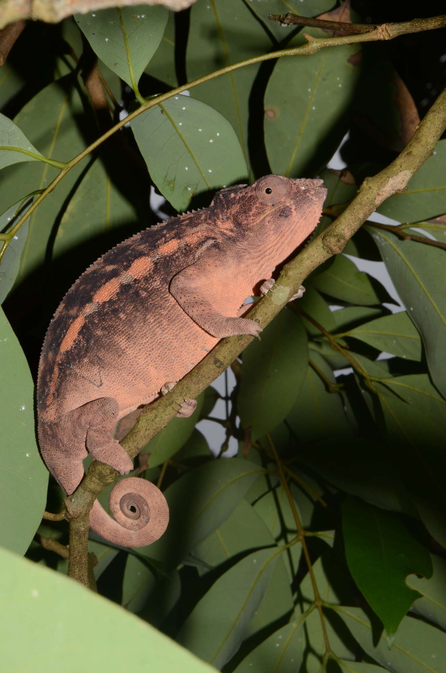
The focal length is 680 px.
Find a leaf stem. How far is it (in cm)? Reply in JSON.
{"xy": [303, 544], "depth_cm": 31.1}
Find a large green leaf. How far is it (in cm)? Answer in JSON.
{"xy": [309, 106], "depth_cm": 26.2}
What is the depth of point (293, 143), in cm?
26.3
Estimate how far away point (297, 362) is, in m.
0.306
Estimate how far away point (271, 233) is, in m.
0.220
